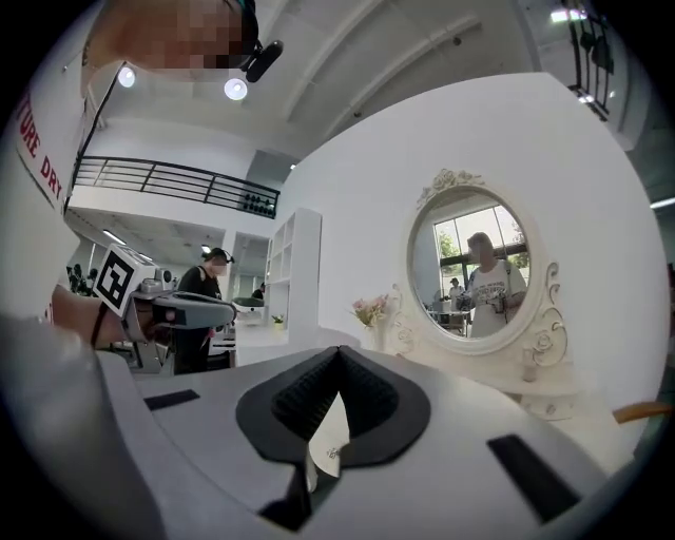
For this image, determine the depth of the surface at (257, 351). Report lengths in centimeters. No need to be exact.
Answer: 103 cm
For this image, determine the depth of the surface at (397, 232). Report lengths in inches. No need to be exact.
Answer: 30 in
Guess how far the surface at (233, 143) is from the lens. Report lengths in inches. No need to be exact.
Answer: 135 in
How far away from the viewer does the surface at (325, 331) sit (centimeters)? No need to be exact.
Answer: 121 cm
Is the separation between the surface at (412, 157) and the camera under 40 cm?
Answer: no
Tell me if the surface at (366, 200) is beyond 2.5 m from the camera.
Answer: no
